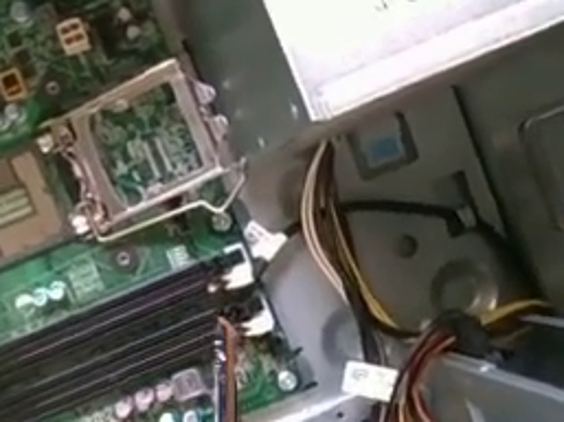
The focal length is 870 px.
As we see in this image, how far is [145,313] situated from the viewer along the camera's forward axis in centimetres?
35.1

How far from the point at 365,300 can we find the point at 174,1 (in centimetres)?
14.6

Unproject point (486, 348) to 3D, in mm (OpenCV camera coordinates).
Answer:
(71, 49, 311)

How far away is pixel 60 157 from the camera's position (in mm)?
354

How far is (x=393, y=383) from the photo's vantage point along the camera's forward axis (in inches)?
13.31

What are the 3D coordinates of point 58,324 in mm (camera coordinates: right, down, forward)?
(-91, 46, 344)

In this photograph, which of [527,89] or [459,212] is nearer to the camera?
[527,89]

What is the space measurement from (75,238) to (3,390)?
0.228ft

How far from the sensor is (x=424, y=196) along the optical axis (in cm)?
38.9

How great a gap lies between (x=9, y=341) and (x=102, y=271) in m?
0.048

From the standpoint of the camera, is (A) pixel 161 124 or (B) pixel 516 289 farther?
(B) pixel 516 289

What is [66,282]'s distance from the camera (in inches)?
13.87

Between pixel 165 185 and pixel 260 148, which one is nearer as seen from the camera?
pixel 260 148

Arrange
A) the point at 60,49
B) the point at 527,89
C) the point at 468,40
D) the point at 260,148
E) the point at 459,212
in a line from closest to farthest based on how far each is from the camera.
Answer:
the point at 468,40
the point at 260,148
the point at 527,89
the point at 60,49
the point at 459,212

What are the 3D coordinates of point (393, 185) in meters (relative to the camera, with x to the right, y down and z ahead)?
(0.047, -0.010, 0.387)

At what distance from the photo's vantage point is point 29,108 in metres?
0.353

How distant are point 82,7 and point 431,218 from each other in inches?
6.73

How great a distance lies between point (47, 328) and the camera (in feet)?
1.126

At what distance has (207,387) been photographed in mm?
358

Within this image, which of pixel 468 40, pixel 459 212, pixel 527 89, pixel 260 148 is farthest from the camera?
pixel 459 212

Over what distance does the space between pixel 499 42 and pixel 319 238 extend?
0.493 ft

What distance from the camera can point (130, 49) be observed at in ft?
1.187

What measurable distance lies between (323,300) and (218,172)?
7.9cm
